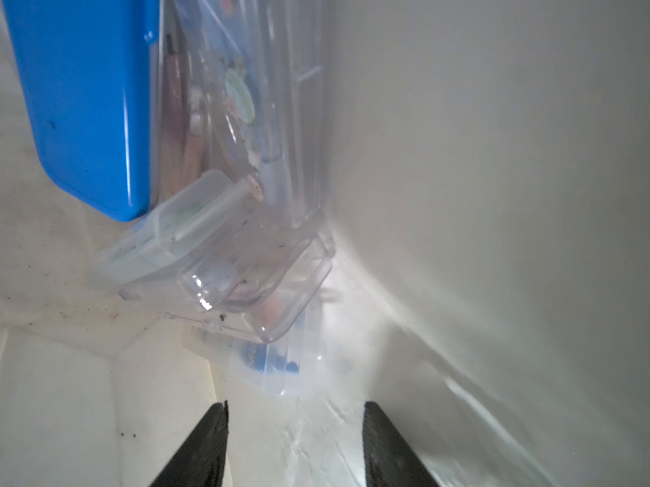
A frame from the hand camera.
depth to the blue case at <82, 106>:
8.8 cm
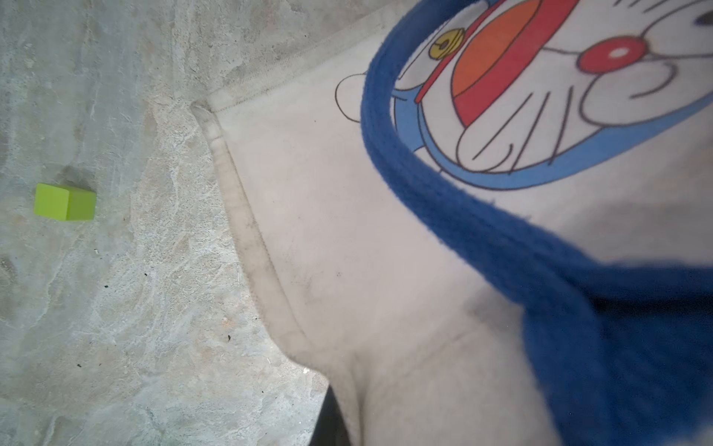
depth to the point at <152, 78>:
26.1 cm
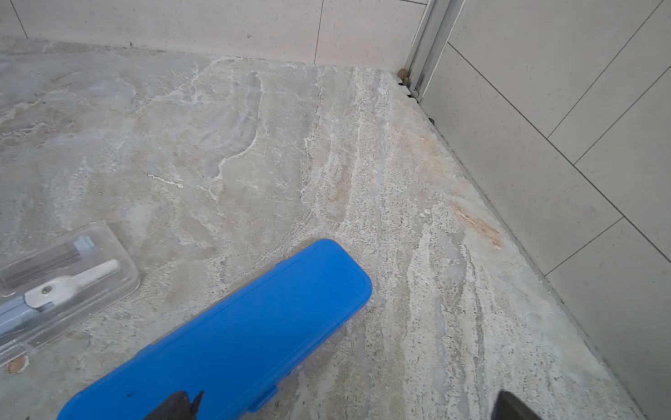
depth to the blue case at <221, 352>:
14.9 cm
